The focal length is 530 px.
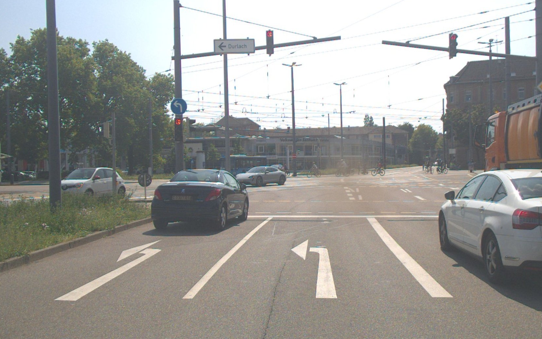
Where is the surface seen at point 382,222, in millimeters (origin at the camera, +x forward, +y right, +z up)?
(14554, 3080, -1384)

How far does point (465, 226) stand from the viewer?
8.34 m

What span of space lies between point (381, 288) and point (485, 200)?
226 centimetres

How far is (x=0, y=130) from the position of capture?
227 ft

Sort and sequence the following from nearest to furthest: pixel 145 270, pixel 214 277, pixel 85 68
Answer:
pixel 214 277, pixel 145 270, pixel 85 68

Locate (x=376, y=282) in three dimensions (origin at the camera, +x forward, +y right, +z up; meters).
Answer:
(7.01, 1.40, -1.43)

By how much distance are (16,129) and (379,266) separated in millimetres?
69703

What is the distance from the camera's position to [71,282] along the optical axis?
274 inches

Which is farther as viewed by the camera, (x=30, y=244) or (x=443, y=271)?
(x=30, y=244)

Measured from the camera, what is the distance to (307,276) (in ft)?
23.9

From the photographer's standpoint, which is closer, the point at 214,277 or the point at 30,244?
the point at 214,277

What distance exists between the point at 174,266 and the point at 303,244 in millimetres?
3084

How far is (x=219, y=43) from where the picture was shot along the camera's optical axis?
63.9 feet

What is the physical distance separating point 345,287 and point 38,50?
73.4m

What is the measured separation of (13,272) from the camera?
764 cm

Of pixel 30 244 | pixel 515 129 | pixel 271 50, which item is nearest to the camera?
pixel 30 244

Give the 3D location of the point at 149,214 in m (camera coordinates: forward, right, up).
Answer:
(14.70, -3.34, -1.17)

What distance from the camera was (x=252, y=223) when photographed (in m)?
14.2

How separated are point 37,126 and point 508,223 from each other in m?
79.8

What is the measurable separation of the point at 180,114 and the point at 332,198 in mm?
9374

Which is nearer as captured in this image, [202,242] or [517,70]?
[202,242]

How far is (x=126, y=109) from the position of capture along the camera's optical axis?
3085 inches

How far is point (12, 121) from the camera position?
7005 centimetres
